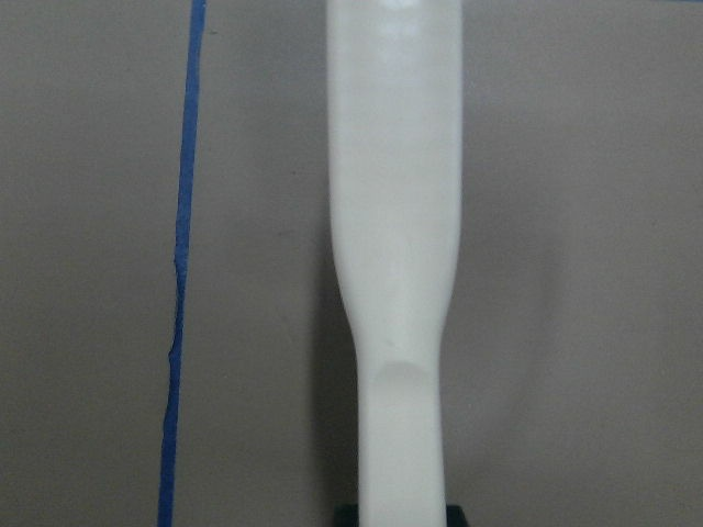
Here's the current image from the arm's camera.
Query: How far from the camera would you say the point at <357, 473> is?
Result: About 346 mm from the camera.
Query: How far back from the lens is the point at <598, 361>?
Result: Roughly 338 mm.
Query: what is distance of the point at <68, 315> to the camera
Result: Depth: 354 mm.
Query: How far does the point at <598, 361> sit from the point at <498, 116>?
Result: Roughly 176 mm in a straight line.
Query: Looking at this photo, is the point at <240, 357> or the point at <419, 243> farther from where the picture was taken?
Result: It would be the point at <240, 357>.
